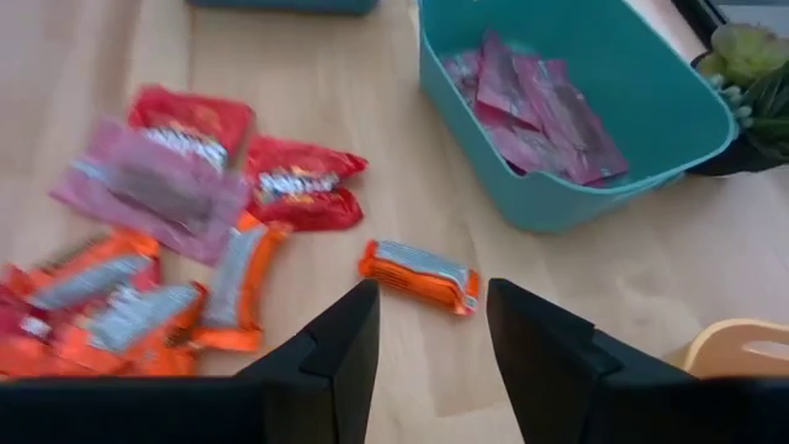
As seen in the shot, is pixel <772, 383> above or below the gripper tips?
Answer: In the shot, pixel <772, 383> is below the gripper tips.
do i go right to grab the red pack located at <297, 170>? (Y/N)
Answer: N.
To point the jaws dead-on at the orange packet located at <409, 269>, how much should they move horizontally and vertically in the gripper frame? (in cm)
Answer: The sideways and vertical offset from the gripper's axis to the orange packet located at <409, 269> is 0.3 centimetres to the left and 5.2 centimetres down.
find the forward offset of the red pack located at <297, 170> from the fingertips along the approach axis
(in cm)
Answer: The fingertips would draw even with the red pack located at <297, 170> after a forward move of 16.7 centimetres.
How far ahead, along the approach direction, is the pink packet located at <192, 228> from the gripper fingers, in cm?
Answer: The approach-axis offset between the TCP and the pink packet located at <192, 228> is 13.5 centimetres.
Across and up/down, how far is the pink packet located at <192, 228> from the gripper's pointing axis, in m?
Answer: The in-plane displacement from the gripper axis to the pink packet located at <192, 228> amounts to 0.139 metres to the left and 0.034 metres down.
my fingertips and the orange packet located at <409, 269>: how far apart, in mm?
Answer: The orange packet located at <409, 269> is located 126 millimetres from the end effector's fingertips.
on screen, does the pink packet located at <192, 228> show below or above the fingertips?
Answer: In the picture, the pink packet located at <192, 228> is above the fingertips.
